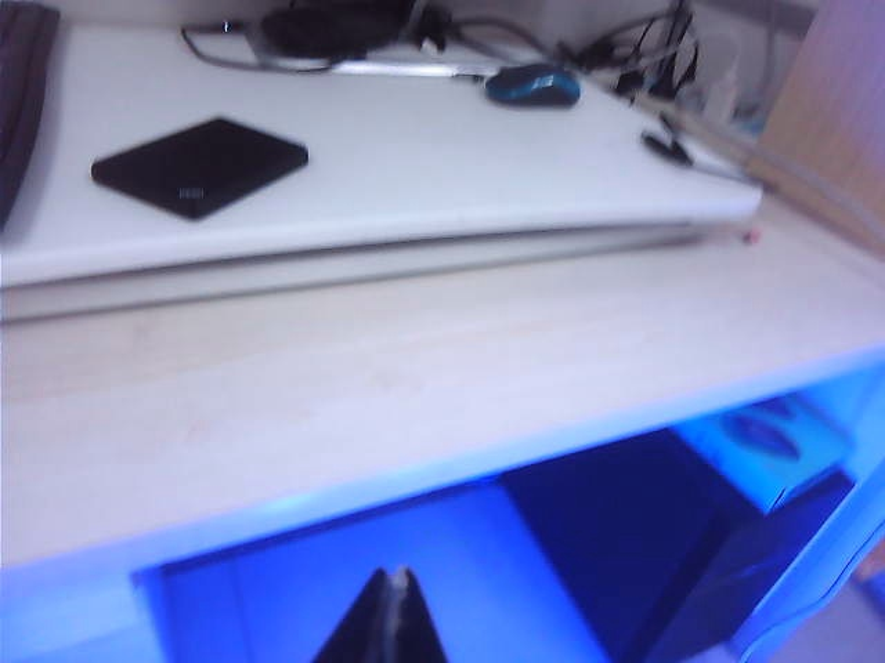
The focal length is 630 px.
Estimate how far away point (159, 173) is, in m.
0.392
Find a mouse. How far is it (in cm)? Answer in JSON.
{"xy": [542, 86], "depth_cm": 61.3}
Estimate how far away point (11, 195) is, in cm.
34.9
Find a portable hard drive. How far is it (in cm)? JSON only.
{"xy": [191, 171], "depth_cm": 40.0}
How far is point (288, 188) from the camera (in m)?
0.412
